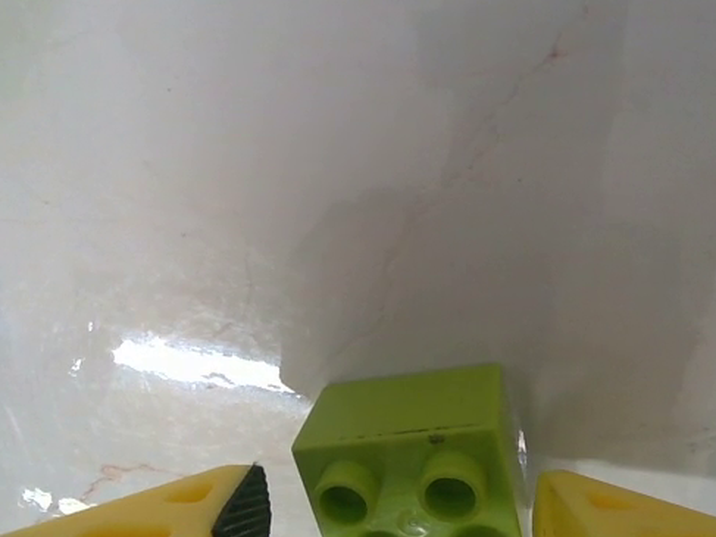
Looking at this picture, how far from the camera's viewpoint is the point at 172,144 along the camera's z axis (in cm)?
9.6

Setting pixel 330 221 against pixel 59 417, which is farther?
pixel 59 417

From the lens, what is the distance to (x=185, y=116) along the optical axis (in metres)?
0.094

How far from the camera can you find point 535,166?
8.4cm

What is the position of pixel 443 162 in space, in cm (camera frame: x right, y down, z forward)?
(1.3, -1.6, 8.7)

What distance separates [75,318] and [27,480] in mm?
47

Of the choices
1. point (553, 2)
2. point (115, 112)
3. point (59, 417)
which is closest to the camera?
point (553, 2)

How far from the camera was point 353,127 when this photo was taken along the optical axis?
0.289 feet

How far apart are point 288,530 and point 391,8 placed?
10.0 centimetres

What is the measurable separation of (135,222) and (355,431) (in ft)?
0.172

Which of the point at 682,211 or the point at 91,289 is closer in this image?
the point at 682,211

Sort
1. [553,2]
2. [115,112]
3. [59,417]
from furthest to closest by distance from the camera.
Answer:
[59,417]
[115,112]
[553,2]

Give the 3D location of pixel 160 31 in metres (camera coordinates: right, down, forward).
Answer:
(-0.030, -0.036, 0.090)

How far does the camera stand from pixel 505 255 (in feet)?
0.293

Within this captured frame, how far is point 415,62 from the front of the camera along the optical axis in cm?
8.3

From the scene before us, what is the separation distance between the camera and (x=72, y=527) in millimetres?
71

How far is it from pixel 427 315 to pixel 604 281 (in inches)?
1.12

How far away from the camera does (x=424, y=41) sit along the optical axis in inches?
3.22

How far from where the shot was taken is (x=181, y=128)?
0.311 feet

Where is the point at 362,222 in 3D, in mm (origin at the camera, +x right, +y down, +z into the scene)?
(1, -7, 93)

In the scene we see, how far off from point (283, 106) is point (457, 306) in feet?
0.137

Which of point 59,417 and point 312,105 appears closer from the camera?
point 312,105

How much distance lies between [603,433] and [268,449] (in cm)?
6.2
